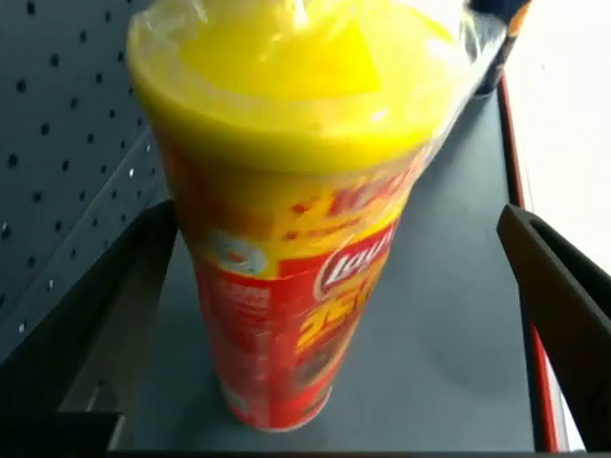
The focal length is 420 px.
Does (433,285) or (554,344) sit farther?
(433,285)

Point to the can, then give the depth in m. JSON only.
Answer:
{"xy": [283, 255], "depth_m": 0.096}

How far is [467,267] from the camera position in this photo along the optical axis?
29.4 centimetres

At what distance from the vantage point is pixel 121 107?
274 mm

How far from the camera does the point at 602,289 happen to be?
0.09 meters

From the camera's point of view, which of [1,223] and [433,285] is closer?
[1,223]

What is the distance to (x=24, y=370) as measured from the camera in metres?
0.07

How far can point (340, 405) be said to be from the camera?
0.24 m

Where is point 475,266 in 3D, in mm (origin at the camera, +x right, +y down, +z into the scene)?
(120, 27, 294)

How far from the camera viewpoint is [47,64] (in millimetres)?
208

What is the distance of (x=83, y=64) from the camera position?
23.2cm

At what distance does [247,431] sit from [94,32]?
23.7 centimetres

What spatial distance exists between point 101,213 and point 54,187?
49 millimetres

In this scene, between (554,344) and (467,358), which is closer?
(554,344)

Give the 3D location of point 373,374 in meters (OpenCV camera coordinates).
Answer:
(0.040, 0.087, 0.247)

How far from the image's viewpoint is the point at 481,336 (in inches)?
10.29

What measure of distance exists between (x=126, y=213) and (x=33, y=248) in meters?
0.09

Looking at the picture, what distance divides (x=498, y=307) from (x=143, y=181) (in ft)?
0.89
